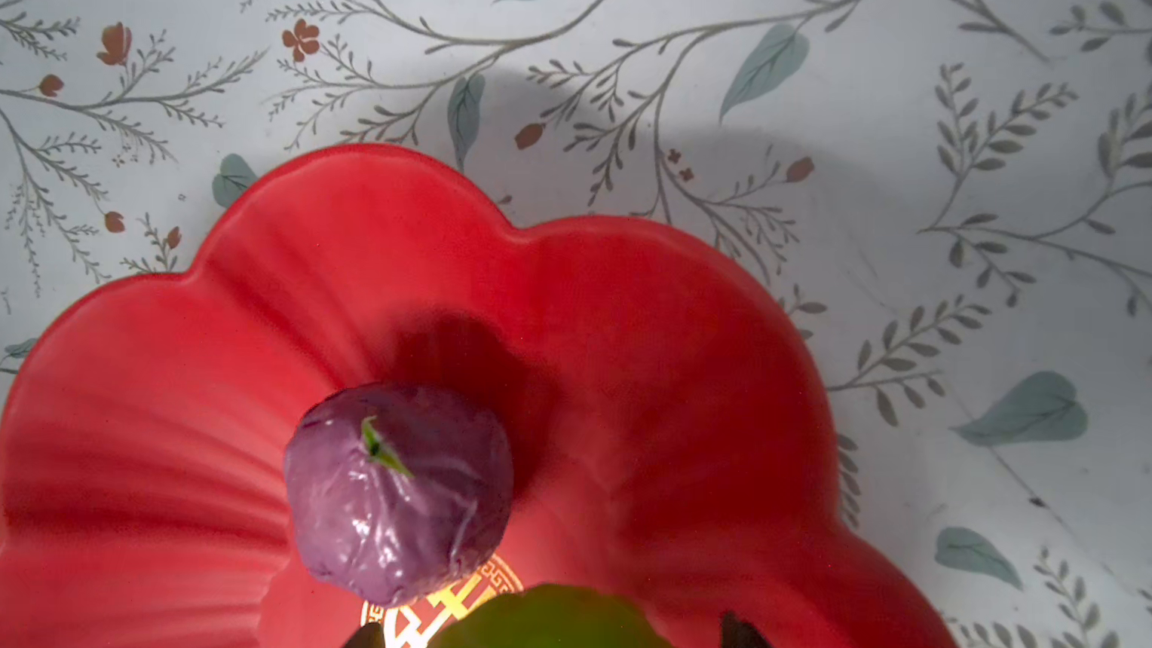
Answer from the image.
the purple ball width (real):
5 cm
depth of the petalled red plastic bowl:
16 cm
